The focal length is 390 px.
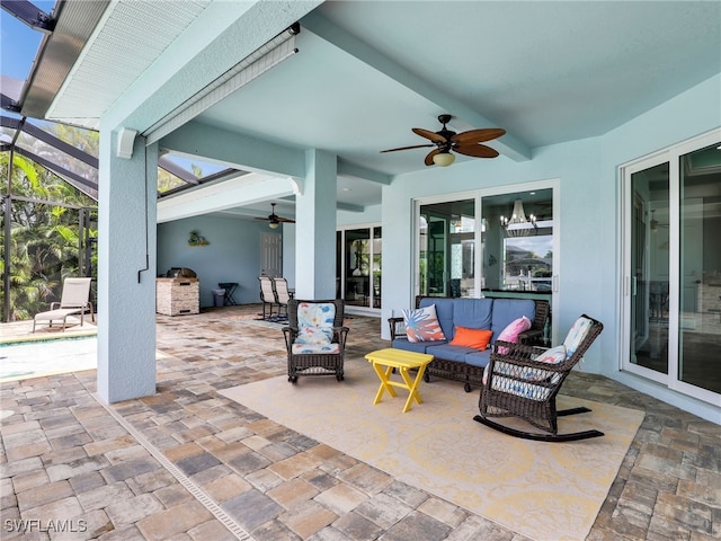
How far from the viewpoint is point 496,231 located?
18.9ft

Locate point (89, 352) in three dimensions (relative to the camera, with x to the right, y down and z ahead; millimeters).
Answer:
(-3949, 1191, 5723)

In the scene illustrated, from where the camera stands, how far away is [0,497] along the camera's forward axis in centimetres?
211

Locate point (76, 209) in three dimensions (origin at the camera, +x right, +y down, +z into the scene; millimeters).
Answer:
(-6611, -1427, 9125)

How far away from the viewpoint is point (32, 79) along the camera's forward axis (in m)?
3.10

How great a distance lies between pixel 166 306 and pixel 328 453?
343 inches

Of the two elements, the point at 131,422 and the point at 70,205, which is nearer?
the point at 131,422

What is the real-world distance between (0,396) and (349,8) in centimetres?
459

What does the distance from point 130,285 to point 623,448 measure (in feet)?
14.0

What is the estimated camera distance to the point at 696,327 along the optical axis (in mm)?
3611

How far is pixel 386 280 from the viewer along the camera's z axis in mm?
6848

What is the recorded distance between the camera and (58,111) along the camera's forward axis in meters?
3.66

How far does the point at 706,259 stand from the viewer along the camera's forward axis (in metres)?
3.53

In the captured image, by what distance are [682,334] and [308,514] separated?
3.77 meters

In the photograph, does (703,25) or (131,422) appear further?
(131,422)

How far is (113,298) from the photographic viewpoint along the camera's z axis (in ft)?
11.8

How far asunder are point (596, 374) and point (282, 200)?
695 centimetres

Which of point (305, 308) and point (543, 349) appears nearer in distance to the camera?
point (543, 349)

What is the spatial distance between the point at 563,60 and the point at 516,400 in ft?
8.60

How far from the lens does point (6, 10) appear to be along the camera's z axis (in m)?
2.37

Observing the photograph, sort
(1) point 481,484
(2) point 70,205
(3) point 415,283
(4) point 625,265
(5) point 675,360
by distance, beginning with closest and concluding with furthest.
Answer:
1. (1) point 481,484
2. (5) point 675,360
3. (4) point 625,265
4. (3) point 415,283
5. (2) point 70,205

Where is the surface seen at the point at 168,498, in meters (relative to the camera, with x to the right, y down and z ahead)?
(-1.03, 1.22, 2.11)

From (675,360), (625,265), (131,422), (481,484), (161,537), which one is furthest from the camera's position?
(625,265)
